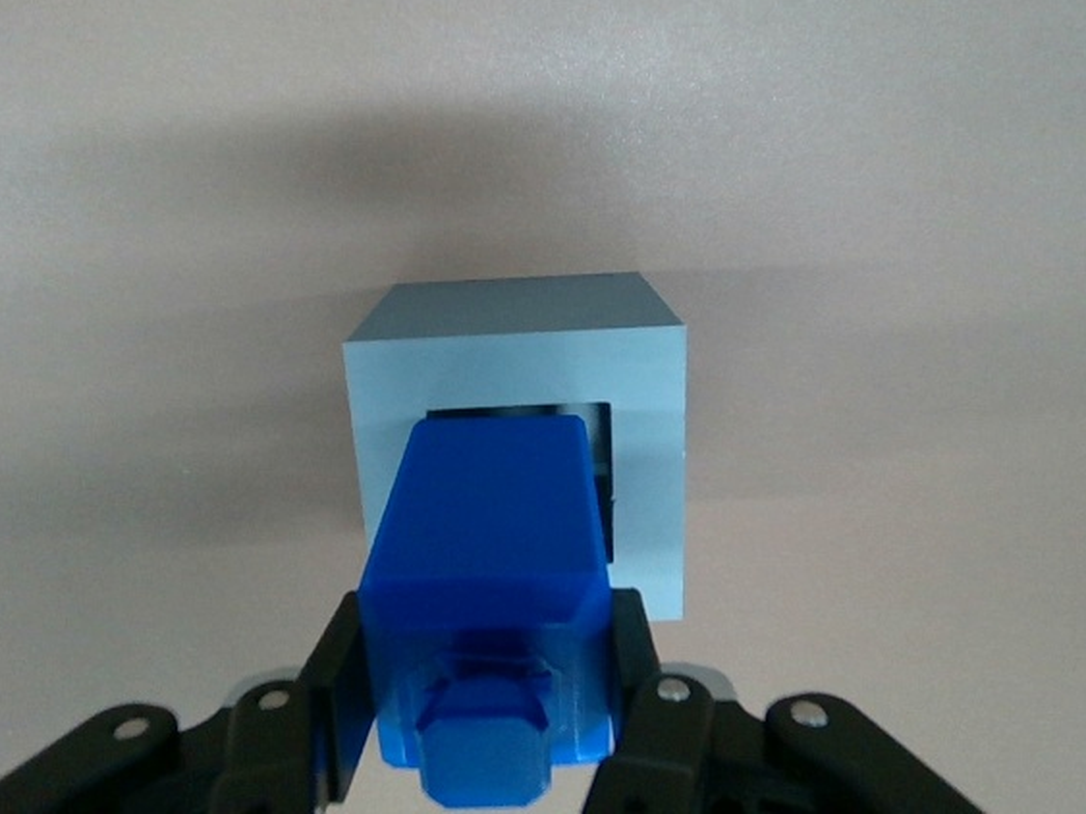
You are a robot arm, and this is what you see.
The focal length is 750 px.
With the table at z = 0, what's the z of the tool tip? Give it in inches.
5.2
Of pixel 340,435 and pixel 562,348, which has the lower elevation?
pixel 340,435
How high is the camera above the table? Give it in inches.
10.5
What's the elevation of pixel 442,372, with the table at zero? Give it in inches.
3.0
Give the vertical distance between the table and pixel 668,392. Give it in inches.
3.0
